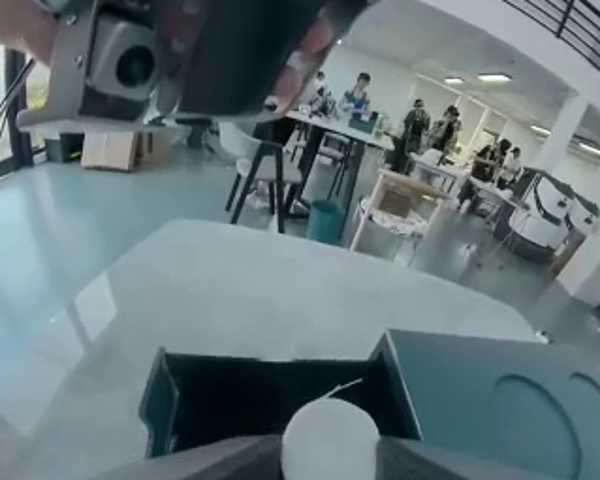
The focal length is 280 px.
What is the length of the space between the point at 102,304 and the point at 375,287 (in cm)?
32.3

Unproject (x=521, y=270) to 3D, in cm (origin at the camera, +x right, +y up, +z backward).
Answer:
(256.0, -25.2, -270.9)

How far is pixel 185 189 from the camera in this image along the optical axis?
7.648 feet

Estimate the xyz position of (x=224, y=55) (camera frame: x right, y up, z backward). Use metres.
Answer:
(-0.032, 0.079, -0.114)

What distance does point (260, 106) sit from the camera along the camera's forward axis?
12.7cm

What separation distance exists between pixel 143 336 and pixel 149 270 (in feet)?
0.313

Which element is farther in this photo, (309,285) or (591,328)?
(591,328)

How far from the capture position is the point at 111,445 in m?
0.145

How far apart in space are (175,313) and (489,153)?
15.987ft

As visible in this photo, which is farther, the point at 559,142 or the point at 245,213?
the point at 559,142

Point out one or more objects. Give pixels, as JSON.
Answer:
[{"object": "teal box", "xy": [172, 390]}]

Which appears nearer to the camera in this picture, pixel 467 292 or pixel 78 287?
pixel 467 292

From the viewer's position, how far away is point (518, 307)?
198.0 cm

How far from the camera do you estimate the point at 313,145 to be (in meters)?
2.080

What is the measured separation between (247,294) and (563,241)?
4.325 m

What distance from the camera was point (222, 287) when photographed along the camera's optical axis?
308mm

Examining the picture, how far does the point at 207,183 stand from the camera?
2.511 meters

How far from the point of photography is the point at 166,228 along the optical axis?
0.383 metres
